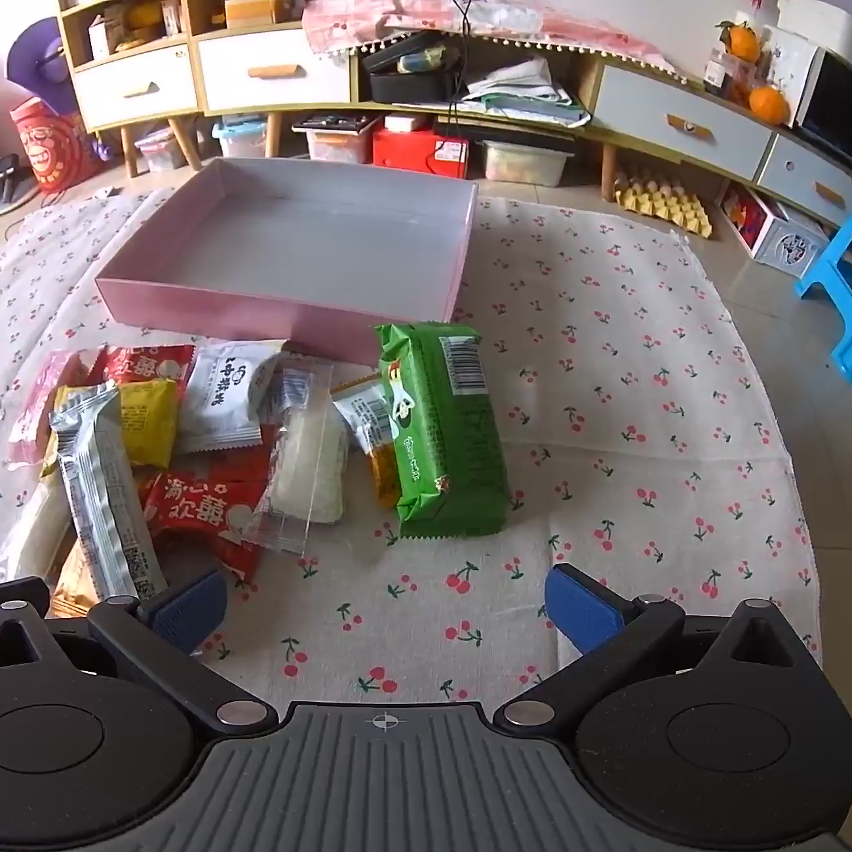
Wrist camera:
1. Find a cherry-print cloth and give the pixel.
(x=614, y=407)
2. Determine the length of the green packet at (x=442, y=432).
10.8 centimetres.
